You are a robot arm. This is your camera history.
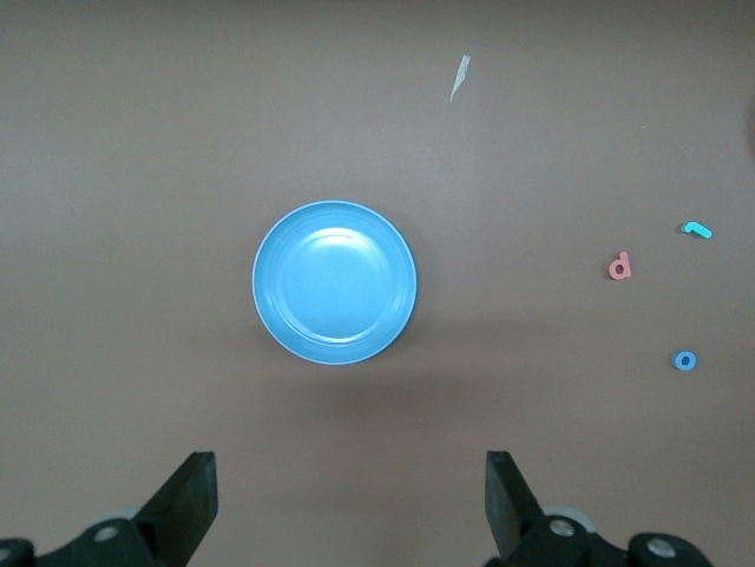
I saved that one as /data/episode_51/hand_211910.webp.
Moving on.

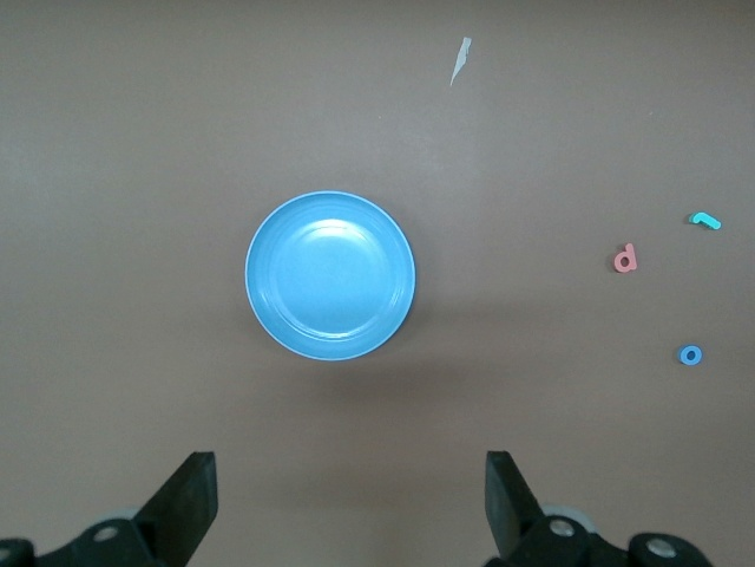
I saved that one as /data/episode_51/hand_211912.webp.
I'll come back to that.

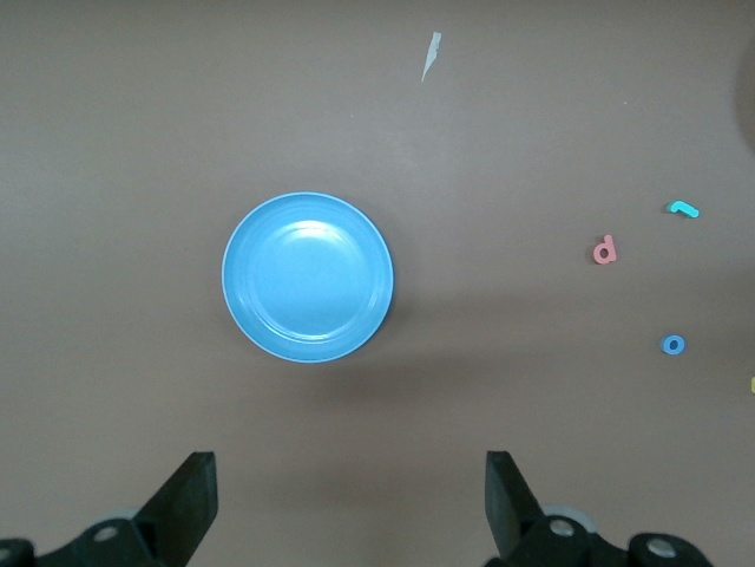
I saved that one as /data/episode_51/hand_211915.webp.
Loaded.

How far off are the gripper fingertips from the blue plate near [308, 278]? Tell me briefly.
roughly 39.4 centimetres

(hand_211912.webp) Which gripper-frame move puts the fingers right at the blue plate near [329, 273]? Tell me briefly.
Approximately 5.2 centimetres to the left, 4.7 centimetres up and 38.8 centimetres forward.

